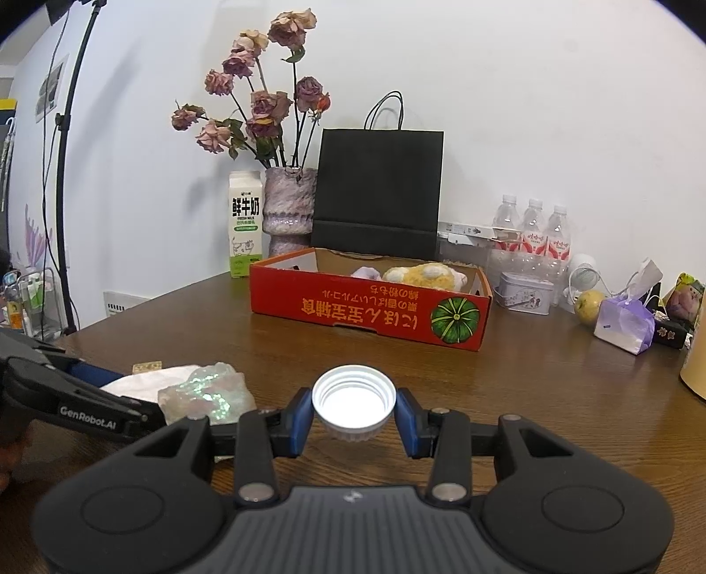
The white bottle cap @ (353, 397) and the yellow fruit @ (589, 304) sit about 573 mm from each other.
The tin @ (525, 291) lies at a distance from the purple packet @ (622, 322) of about 204 mm.
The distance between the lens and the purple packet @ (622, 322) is 419 mm.
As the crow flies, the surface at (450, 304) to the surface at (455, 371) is 83 mm.
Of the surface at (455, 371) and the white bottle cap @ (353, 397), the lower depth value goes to the white bottle cap @ (353, 397).
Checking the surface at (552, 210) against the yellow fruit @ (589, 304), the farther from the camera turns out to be the surface at (552, 210).
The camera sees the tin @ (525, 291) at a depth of 568 mm.
